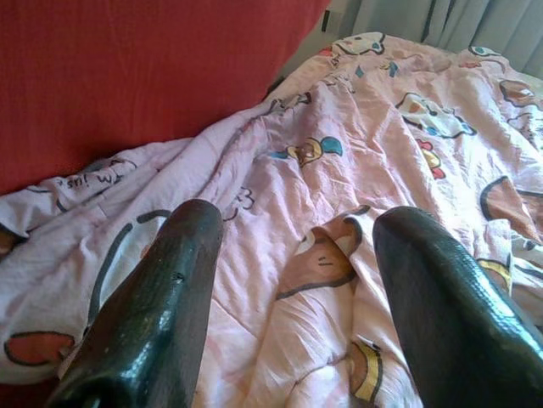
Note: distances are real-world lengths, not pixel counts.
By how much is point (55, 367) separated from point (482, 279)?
1.502ft

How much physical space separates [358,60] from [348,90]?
0.260 m

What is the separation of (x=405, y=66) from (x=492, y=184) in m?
0.526

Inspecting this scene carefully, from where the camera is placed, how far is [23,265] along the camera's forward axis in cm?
35.6

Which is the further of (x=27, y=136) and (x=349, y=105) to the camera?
(x=349, y=105)

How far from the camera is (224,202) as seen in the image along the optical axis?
520 mm

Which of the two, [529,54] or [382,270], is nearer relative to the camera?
[382,270]

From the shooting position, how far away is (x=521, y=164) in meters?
0.733

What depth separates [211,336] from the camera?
378mm

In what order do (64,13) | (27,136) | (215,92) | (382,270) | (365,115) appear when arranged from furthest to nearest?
(365,115) > (215,92) > (27,136) > (64,13) > (382,270)

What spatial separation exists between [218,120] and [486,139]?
0.639 metres

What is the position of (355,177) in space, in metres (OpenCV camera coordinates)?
(0.152, -0.050, 0.621)

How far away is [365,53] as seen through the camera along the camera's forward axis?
1074 millimetres

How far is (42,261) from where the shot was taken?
14.33 inches

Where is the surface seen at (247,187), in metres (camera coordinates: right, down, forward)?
(-0.041, -0.029, 0.566)

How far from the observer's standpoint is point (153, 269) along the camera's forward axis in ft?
0.216

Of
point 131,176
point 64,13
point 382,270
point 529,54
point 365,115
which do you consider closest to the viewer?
point 382,270

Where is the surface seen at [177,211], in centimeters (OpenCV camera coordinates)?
(-2.7, 0.2, 9.6)

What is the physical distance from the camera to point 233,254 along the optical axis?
1.512ft

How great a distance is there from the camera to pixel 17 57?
27.0 cm

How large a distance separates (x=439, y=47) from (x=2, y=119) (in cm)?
145.1

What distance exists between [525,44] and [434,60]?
1.369ft

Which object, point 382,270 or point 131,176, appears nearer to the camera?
point 382,270
